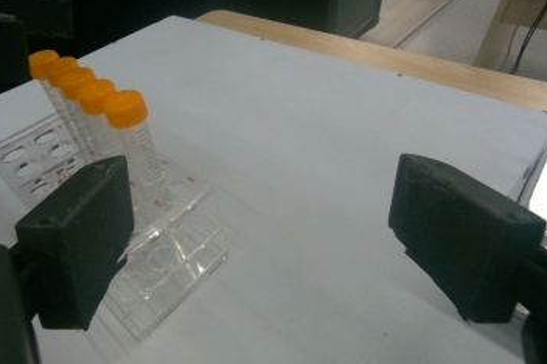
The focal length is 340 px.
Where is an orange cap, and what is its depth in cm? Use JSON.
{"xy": [125, 105], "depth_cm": 16.7}
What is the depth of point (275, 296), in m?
0.217
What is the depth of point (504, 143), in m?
0.294
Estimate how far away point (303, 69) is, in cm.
41.7
